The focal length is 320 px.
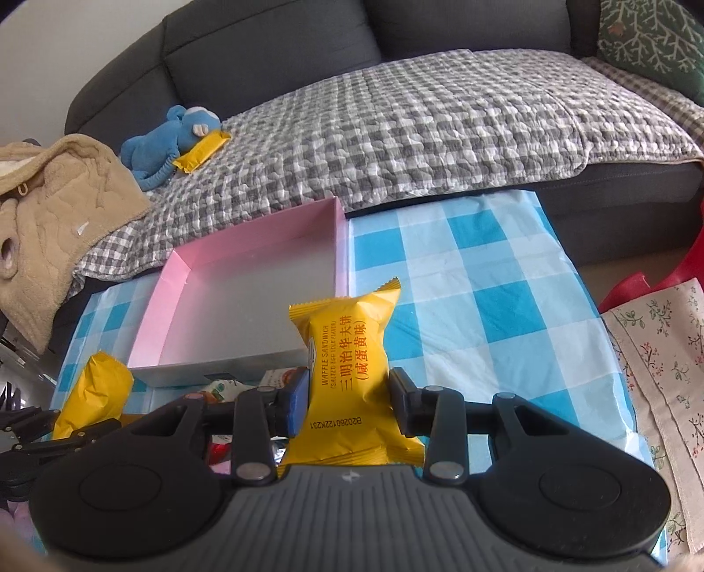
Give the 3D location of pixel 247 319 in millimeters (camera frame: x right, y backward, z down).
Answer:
(-112, -352, 23)

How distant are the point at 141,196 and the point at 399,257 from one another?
0.596 m

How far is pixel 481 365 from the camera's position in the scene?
0.246 m

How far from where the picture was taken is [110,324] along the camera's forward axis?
0.447 meters

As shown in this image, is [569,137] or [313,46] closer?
[569,137]

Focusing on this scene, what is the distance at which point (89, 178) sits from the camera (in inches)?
25.49

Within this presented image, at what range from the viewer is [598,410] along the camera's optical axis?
7.32 inches

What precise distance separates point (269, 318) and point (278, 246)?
4.43 inches

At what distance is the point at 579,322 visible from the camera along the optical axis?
236 millimetres

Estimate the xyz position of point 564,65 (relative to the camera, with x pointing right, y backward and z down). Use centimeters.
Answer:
(49.9, -48.3, -54.1)

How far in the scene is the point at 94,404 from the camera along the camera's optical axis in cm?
20.0

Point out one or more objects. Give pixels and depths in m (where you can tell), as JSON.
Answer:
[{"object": "floral cloth", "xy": [659, 373]}, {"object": "box", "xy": [175, 282], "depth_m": 0.414}, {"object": "blue-and-white checked cloth", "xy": [480, 282], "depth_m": 0.294}]

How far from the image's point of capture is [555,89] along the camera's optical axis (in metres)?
0.383

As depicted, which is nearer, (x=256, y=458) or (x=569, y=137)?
(x=256, y=458)

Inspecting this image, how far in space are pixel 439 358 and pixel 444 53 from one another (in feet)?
2.455

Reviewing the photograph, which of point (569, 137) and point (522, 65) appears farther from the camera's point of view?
point (522, 65)

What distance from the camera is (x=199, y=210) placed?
45.9 centimetres

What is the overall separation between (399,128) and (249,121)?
437mm
